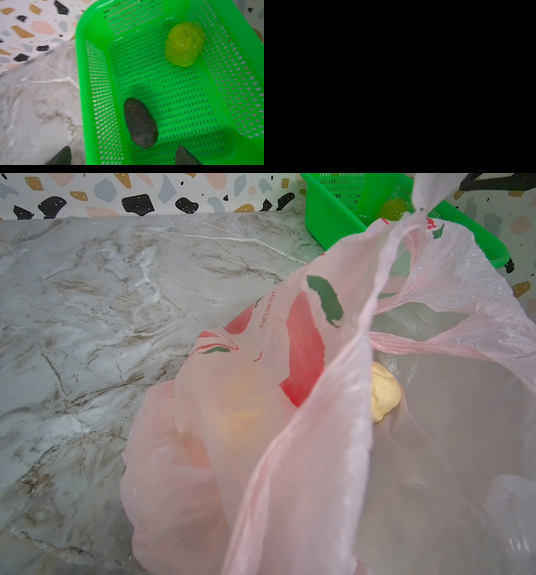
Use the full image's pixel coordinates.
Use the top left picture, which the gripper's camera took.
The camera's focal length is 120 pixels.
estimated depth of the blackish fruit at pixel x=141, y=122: 20 cm.
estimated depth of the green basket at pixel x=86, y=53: 23 cm.
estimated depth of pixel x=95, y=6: 25 cm.
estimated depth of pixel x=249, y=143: 19 cm.
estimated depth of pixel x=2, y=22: 30 cm.
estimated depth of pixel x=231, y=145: 21 cm.
